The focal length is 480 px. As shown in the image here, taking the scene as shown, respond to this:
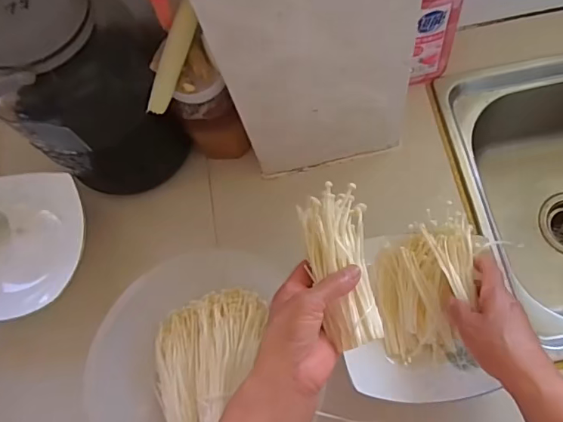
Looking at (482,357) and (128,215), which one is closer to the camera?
(482,357)

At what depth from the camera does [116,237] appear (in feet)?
2.287

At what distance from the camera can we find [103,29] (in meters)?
0.483

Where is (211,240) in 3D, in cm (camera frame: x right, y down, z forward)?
(-8.8, 3.7, 63.2)

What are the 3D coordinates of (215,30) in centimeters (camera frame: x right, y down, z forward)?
(-5.3, -14.8, 39.9)

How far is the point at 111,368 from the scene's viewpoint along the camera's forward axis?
55.5 centimetres

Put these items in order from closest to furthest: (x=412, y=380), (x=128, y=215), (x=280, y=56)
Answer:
(x=280, y=56), (x=412, y=380), (x=128, y=215)

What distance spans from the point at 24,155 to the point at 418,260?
0.578 meters

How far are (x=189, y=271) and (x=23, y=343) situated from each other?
273 mm

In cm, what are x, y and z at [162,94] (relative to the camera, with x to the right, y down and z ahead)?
(-12.4, -12.4, 52.4)

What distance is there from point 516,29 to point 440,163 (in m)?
0.279

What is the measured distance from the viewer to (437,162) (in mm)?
612

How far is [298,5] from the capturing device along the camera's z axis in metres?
0.386

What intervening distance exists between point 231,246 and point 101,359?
7.59 inches

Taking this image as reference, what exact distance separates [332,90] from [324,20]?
104mm

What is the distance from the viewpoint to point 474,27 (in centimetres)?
69.3

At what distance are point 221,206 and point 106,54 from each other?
0.768 ft

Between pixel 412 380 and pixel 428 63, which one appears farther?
pixel 428 63

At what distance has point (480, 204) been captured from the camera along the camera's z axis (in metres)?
0.589

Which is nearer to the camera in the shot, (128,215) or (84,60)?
(84,60)

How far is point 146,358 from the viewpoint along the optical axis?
56.6cm

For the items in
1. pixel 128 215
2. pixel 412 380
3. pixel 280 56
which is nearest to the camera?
pixel 280 56

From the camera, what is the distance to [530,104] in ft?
2.455
